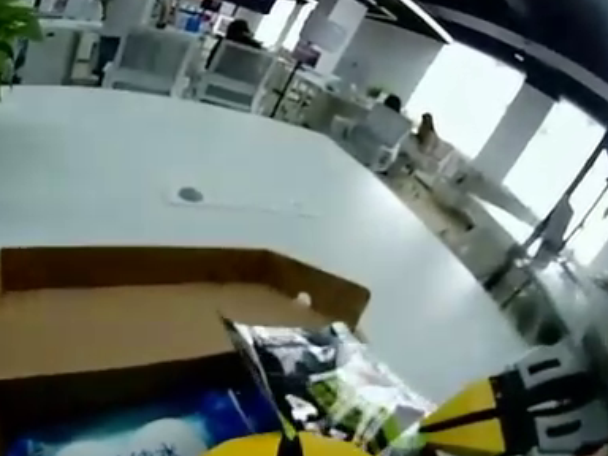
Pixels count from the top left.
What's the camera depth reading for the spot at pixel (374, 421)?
0.152 metres
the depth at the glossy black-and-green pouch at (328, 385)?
0.161 metres
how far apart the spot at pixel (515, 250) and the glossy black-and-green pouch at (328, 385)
1.050 metres
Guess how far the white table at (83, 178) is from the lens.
0.428 metres
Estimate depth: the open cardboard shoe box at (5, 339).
0.145 metres
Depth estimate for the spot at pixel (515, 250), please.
0.955 metres
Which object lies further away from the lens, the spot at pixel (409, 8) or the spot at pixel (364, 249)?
The spot at pixel (409, 8)
